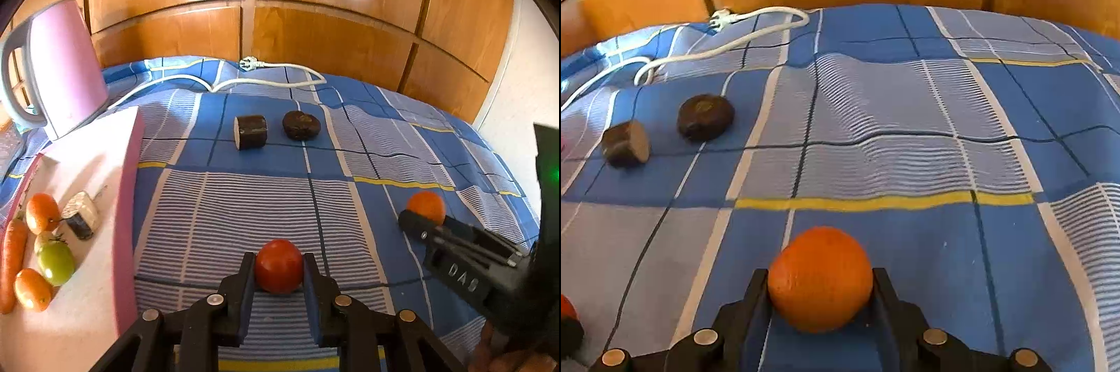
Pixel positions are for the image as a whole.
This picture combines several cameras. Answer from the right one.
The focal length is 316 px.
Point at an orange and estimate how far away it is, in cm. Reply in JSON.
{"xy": [820, 278], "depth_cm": 9.6}
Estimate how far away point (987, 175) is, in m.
0.15
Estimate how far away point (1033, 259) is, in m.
0.11
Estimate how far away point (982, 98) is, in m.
0.19
